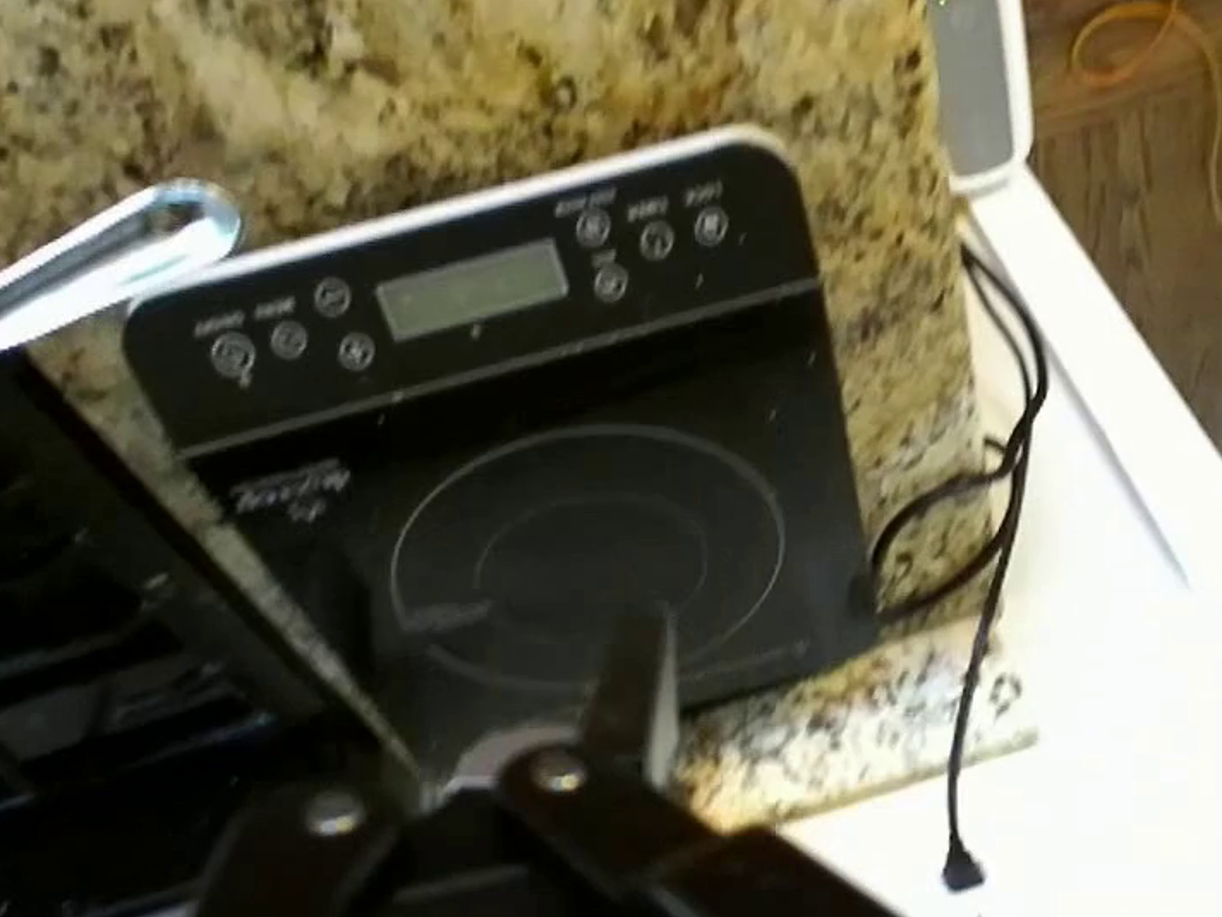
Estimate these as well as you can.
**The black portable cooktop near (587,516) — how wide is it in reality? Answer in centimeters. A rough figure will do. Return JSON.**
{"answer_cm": 28}

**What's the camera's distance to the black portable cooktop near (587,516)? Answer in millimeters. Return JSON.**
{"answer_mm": 616}

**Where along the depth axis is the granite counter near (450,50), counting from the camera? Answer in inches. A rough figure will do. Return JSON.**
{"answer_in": 21}

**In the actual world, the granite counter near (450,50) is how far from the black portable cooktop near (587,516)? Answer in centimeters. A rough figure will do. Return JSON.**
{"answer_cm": 22}

